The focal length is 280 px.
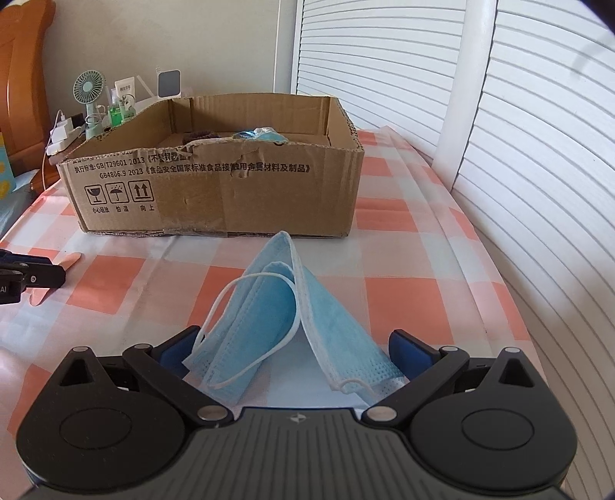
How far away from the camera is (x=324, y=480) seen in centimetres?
3.8

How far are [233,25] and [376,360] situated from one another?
3.474ft

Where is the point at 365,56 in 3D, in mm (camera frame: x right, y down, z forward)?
(147, -456, 500)

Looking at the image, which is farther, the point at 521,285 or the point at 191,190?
the point at 521,285

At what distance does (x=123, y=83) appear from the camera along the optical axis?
51.5 centimetres

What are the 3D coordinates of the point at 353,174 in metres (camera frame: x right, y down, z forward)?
(0.038, -0.061, 0.187)

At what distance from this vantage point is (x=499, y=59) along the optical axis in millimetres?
213

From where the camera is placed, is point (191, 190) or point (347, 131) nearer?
point (191, 190)

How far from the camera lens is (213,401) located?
61 mm

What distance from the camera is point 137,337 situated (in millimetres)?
152

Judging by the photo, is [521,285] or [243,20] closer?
[521,285]

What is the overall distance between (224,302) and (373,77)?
56.9 cm

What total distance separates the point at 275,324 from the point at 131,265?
138 millimetres

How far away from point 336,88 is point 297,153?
625 mm

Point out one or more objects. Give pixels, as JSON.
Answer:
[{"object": "folded blue face mask", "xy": [276, 308]}]

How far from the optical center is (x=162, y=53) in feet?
2.236

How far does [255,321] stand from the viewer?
12.3cm

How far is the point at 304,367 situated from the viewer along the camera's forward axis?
14.6cm
